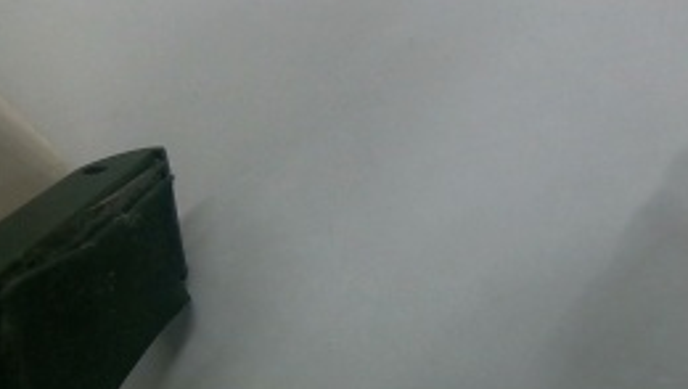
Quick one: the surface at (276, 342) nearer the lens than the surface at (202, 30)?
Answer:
yes
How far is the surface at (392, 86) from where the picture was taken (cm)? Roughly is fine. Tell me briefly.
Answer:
Looks like 11 cm.
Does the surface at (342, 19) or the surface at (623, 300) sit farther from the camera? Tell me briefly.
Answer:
I think the surface at (342, 19).
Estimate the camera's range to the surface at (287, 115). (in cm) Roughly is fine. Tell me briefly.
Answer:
Around 11 cm.
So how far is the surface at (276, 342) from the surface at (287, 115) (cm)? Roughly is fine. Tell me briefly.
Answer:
Around 4 cm.
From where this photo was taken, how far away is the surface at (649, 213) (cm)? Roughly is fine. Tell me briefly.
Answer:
Its depth is about 9 cm.
